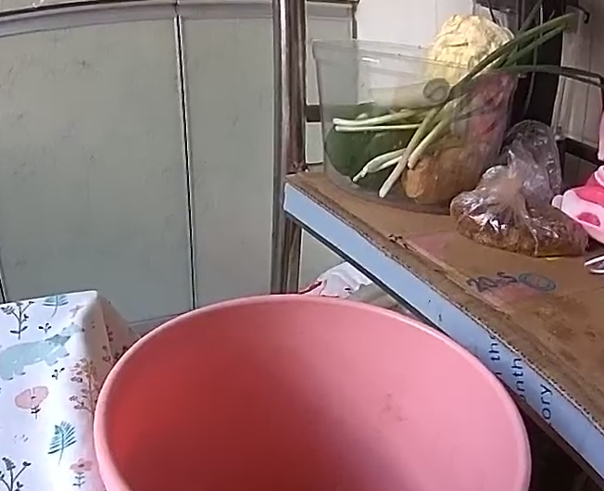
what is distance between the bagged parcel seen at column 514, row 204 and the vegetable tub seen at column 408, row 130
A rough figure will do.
123 mm.
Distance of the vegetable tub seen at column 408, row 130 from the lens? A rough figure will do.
551 mm.
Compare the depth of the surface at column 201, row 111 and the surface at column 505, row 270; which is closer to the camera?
The surface at column 505, row 270.
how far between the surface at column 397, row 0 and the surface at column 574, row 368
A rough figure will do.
900 mm.
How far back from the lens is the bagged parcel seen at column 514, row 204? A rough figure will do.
508 mm.
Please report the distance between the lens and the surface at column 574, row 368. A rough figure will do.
332 mm.
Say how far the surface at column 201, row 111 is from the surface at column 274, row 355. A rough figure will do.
808 mm.
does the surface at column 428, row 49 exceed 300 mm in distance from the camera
Yes.
